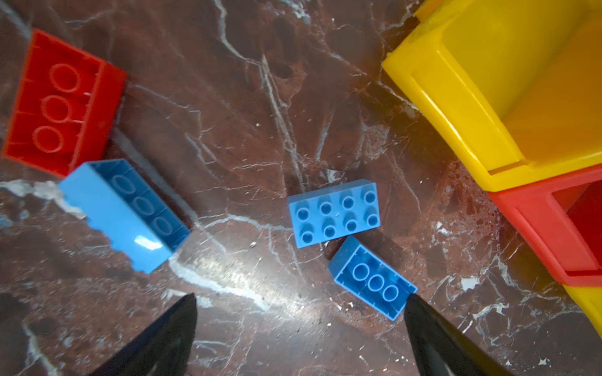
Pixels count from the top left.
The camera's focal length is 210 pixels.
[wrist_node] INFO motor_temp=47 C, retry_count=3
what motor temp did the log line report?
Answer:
The motor temp was 47 C.
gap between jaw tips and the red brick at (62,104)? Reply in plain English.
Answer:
From the fingertips, the distance to the red brick at (62,104) comes to 15.9 centimetres.
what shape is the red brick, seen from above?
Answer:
It's rectangular.
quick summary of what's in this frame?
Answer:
A few blue toy bricks and a red one lie on a brown marbled surface, with yellow and red plastic bins at the right and dark gripper fingers at the bottom edge.
